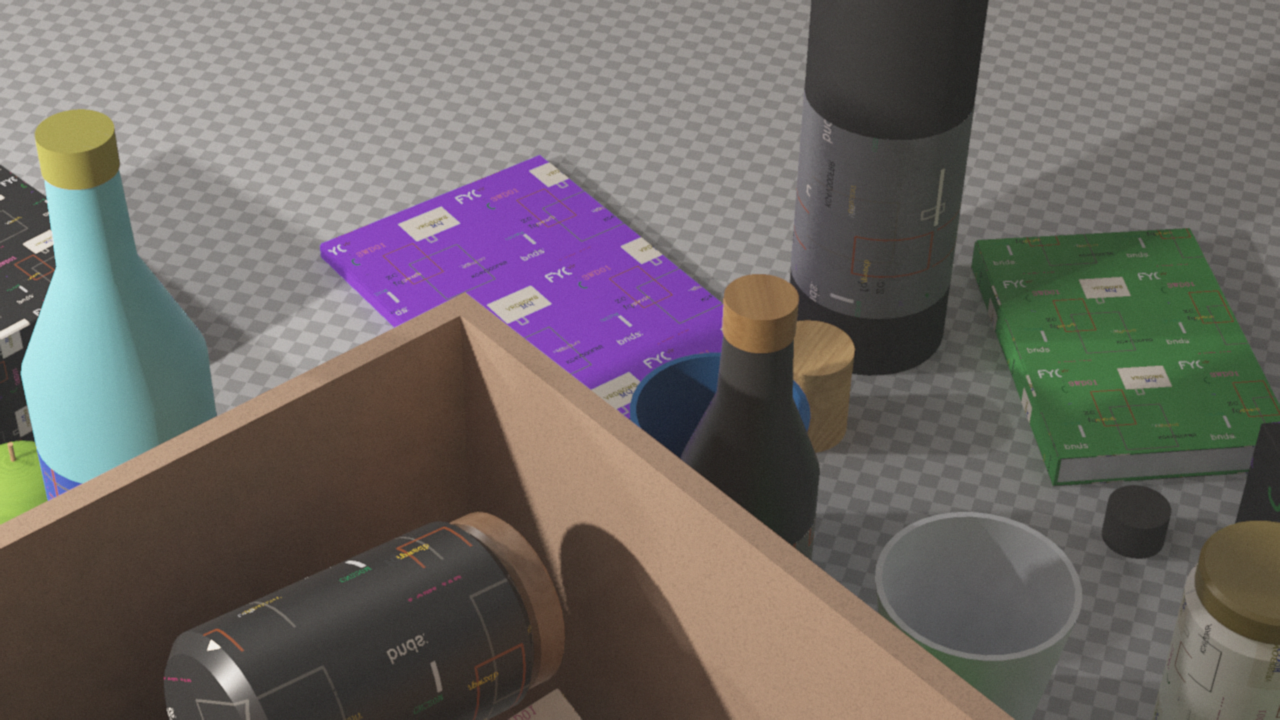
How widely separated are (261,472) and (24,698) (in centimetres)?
12.2

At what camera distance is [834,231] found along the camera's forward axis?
1158mm

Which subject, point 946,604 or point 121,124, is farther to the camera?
point 121,124

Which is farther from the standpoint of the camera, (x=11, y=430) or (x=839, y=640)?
(x=11, y=430)

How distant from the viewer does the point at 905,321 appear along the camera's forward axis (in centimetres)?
118.9

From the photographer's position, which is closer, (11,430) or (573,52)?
(11,430)

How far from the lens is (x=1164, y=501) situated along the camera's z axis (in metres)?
1.107

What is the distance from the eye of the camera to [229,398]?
3.894 feet

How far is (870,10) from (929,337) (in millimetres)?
217

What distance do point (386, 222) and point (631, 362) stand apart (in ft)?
0.621

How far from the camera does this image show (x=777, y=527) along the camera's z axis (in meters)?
0.934

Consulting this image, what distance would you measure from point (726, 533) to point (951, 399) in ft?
1.360

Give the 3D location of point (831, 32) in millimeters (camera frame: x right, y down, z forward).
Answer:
(94, -161, 1091)

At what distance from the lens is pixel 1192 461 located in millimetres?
1148

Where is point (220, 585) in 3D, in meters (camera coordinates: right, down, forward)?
(-0.166, 0.089, 0.880)

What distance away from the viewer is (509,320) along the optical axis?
1226 mm

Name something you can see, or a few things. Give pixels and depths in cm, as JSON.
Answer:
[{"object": "book", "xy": [1124, 355], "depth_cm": 119.6}, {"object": "cylinder", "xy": [1136, 521], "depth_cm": 109.6}]

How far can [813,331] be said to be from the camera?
45.43 inches
